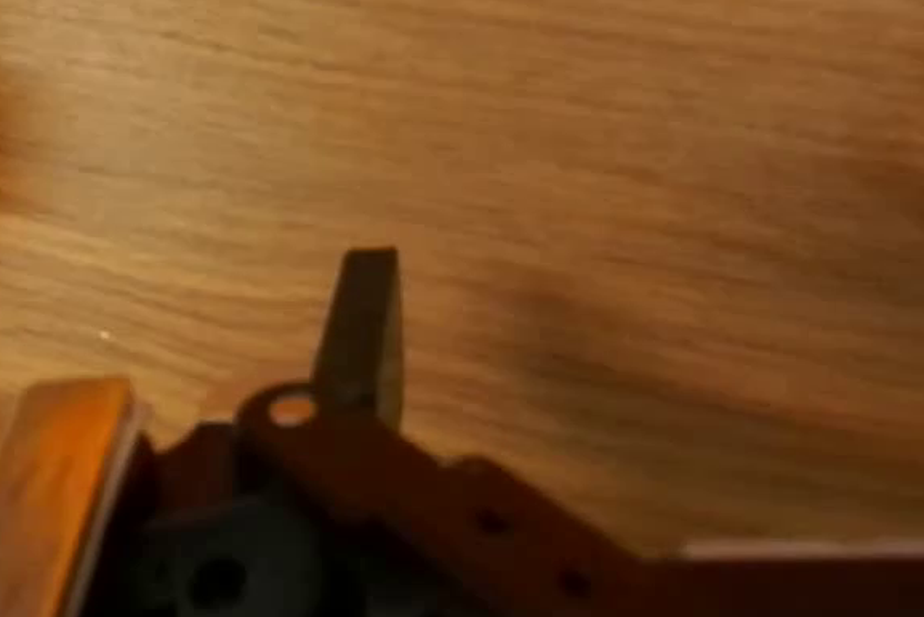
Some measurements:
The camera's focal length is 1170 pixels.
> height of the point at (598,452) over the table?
0.0 cm
